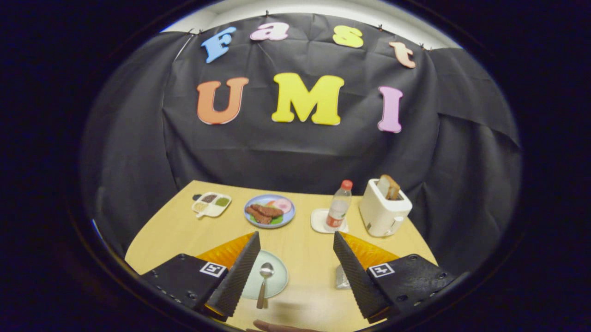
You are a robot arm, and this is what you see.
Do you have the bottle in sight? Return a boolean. True
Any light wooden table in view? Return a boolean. True
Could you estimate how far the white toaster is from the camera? 0.390 meters.
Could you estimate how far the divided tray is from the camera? 0.542 meters.
